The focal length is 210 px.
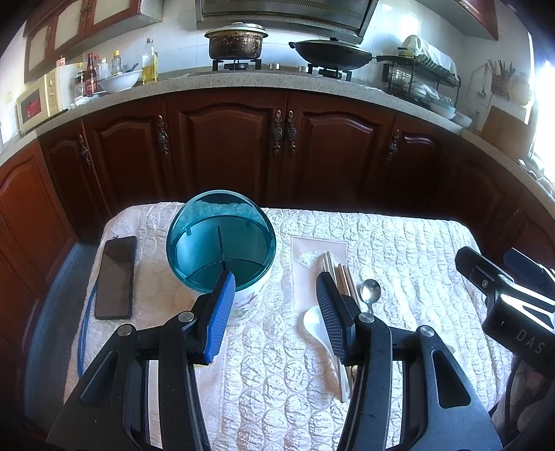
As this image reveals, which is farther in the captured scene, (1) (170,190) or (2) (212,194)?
(1) (170,190)

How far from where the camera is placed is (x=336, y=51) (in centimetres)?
58.6

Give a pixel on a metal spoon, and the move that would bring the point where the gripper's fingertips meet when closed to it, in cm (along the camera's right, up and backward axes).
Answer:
(370, 290), offset (15.9, -7.1, -18.7)

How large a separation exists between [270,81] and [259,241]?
522mm

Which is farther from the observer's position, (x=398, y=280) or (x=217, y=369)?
(x=398, y=280)

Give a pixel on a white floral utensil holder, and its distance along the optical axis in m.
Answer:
[245, 305], 0.225 m

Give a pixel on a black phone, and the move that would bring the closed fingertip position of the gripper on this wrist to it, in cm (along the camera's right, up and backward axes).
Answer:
[116, 278], offset (-26.6, -5.1, -15.1)

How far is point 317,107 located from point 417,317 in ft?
2.083

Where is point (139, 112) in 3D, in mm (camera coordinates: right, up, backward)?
(-459, 390, -544)

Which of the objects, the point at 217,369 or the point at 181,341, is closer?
the point at 181,341

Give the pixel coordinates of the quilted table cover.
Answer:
(399,250)

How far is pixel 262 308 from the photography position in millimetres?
292

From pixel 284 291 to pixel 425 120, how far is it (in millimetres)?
822

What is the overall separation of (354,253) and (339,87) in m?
0.515

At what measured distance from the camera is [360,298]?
12.22 inches

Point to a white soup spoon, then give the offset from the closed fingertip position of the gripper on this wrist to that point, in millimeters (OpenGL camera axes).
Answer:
[314,324], offset (56, -102, -143)

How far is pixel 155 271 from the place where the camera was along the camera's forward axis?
1.008ft

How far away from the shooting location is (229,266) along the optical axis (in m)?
0.234

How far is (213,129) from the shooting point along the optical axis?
632 mm

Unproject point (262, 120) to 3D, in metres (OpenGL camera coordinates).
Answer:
(-0.038, 0.342, -0.627)

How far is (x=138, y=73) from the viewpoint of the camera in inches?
20.94

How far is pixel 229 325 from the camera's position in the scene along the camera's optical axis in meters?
0.266
